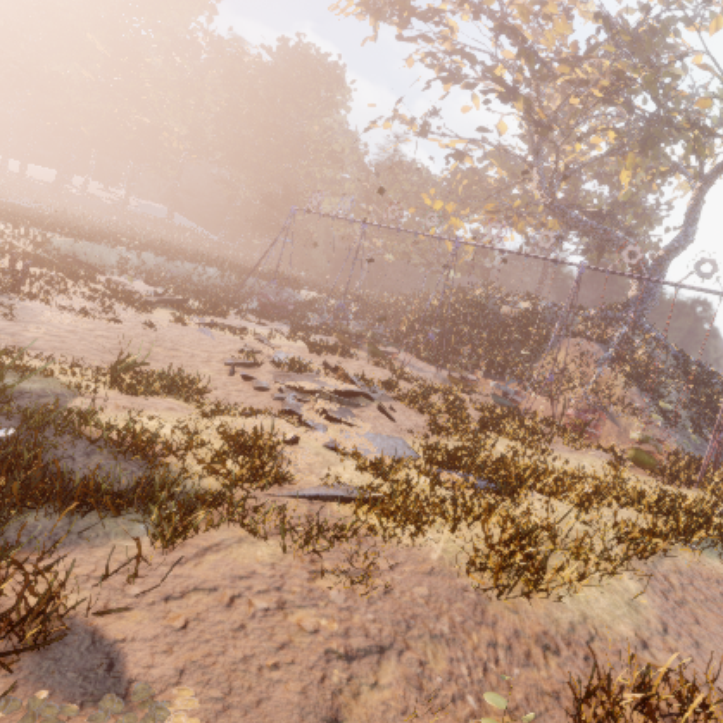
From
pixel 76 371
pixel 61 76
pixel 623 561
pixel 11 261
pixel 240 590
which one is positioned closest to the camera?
pixel 240 590

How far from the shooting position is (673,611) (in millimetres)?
7684

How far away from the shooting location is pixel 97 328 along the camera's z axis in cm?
1500

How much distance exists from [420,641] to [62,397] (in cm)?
714

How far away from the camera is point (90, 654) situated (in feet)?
15.4

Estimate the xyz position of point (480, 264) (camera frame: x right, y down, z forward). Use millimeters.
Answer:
(14951, -12151, 66087)

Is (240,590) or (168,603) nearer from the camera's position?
(168,603)

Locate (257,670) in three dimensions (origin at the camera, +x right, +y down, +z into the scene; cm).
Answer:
(-78, 244, 489)

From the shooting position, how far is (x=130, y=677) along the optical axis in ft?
15.0

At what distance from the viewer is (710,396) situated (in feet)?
86.2

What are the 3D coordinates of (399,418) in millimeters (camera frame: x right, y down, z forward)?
(1127, 1470, 15294)

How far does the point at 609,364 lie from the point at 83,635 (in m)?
26.2

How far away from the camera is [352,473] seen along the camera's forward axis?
9557 millimetres

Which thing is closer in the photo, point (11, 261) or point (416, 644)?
point (416, 644)

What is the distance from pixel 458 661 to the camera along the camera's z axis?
5.71 meters

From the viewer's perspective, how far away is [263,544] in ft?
22.3

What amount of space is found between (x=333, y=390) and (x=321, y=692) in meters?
10.8

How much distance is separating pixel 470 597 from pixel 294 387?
9.54 metres

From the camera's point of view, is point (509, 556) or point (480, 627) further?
point (509, 556)

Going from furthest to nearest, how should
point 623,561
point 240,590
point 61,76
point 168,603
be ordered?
point 61,76 > point 623,561 > point 240,590 > point 168,603

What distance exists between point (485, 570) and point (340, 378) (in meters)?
11.5

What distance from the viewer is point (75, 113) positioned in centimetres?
6870

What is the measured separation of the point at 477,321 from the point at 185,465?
23314 mm
